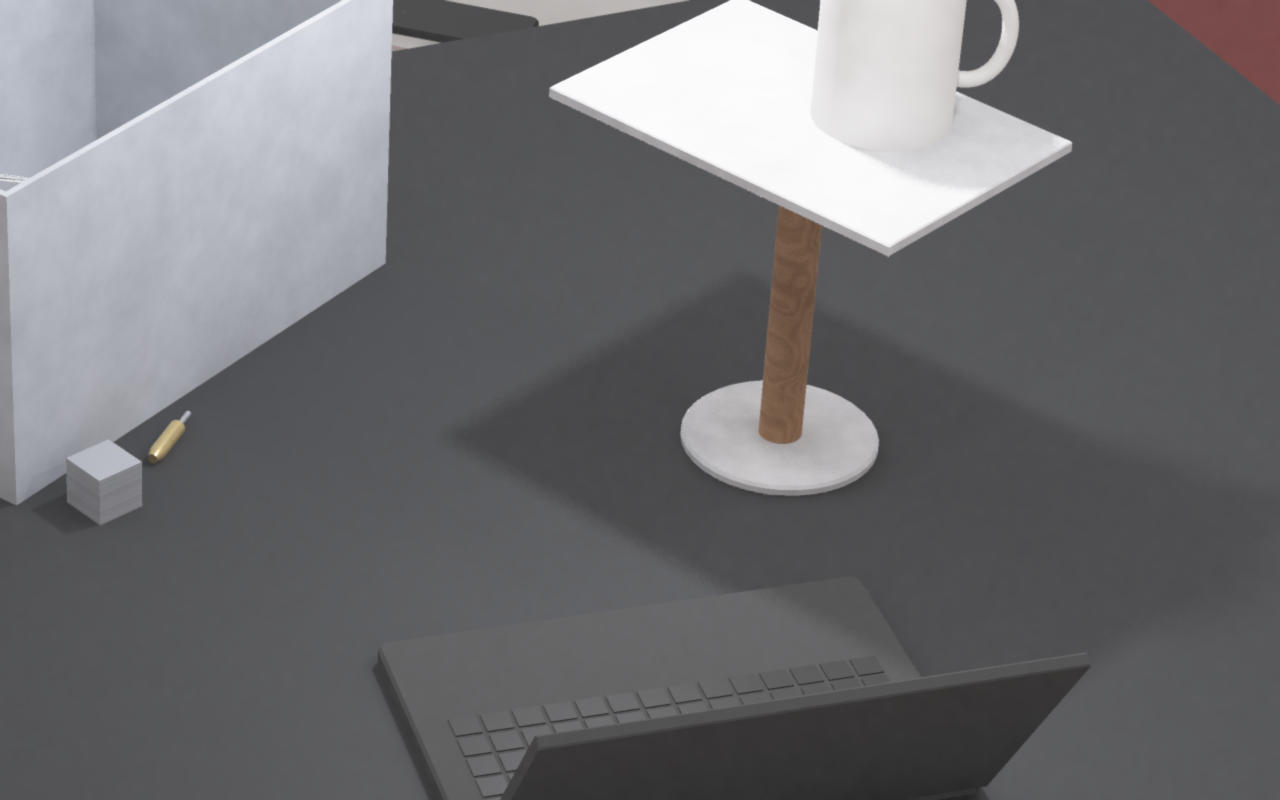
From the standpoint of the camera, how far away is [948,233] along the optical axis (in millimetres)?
2769

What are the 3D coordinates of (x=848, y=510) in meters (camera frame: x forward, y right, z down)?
(2.465, 0.132, 0.070)

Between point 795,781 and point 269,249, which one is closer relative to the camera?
point 795,781

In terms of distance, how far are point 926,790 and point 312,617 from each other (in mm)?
392

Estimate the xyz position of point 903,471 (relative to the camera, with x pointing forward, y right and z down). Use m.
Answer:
(2.507, 0.169, 0.046)

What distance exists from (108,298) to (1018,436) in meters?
0.598

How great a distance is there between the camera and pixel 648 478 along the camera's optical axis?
8.145 ft

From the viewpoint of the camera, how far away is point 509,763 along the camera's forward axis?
2.206 m

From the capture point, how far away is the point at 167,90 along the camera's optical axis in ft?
8.959

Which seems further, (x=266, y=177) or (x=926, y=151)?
(x=266, y=177)

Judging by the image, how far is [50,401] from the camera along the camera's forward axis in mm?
2408

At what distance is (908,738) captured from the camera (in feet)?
6.898

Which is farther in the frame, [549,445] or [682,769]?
[549,445]

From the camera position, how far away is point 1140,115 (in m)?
2.937

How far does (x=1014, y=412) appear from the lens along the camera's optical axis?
2.574m

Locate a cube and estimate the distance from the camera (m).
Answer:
(104, 482), 2.389 m

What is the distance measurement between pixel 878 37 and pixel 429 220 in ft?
1.697

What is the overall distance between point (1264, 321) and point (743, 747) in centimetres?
78.4
